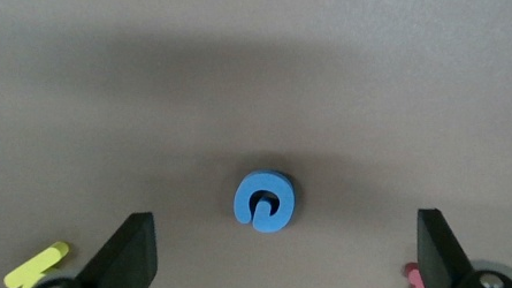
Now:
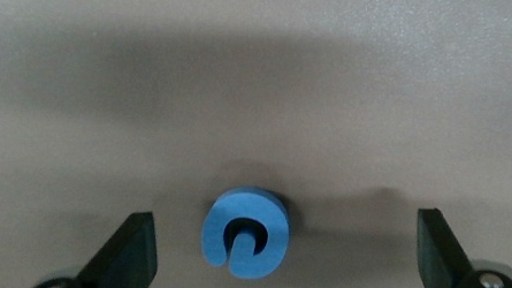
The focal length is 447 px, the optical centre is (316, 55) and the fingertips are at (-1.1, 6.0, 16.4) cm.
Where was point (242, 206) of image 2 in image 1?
[261, 181]
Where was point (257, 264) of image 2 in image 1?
[272, 222]
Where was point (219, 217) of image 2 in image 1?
[246, 189]
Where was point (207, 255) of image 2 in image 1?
[238, 215]
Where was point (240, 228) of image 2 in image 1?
[260, 197]
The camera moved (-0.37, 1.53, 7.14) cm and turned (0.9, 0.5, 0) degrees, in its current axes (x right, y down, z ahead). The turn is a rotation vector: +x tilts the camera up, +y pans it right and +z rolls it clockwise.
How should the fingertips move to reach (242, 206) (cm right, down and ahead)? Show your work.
Match in image 1: (261, 181)
Lens distortion: small
Without the rotation = (261, 181) rotated by (-0.9, -0.5, 0) degrees = (257, 189)
Disparity in y = 189 - 206 = -17 px
Pixels from centre = 189 - 55 = 134 px
Depth = (focal length * move down - pixels from centre * move ahead) / disparity = (447 * 1.53 - 134 * 7.14) / (-17) = (683.91 - 956.76) / (-17) = -272.85 / (-17) = 16.1 cm
Right of the camera = (x - centre x) * depth / focal length = (242 - 316) * 16.1 / 447 = -2.7 cm
Down from the camera = (y - centre y) * depth / focal length = (206 - 55) * 16.1 / 447 = 5.4 cm
Offset = (right, down, depth) - fingertips = (-2.7, 5.4, 16.1) - (-1.1, 6.0, 16.4) = (-1.6, -0.6, -0.3) cm
Would closing now pinch that exact spot? yes
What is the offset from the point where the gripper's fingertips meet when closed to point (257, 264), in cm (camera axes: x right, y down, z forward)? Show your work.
Match in image 1: (272, 222)
Lens distortion: small
Without the rotation = (272, 222) rotated by (-0.9, -0.5, 0) degrees = (268, 230)
Disparity in y = 230 - 264 = -34 px
Pixels from centre = 230 - 55 = 175 px
Depth = (focal length * move down - pixels from centre * move ahead) / disparity = (447 * 1.53 - 175 * 7.14) / (-34) = (683.91 - 1249.5) / (-34) = -565.59 / (-34) = 16.6 cm
Right of the camera = (x - centre x) * depth / focal length = (257 - 316) * 16.6 / 447 = -2.2 cm
Down from the camera = (y - centre y) * depth / focal length = (264 - 55) * 16.6 / 447 = 7.8 cm
Offset = (right, down, depth) - fingertips = (-2.2, 7.8, 16.6) - (-1.1, 6.0, 16.4) = (-1.1, 1.8, 0.2) cm
Would closing now pinch that exact spot? no
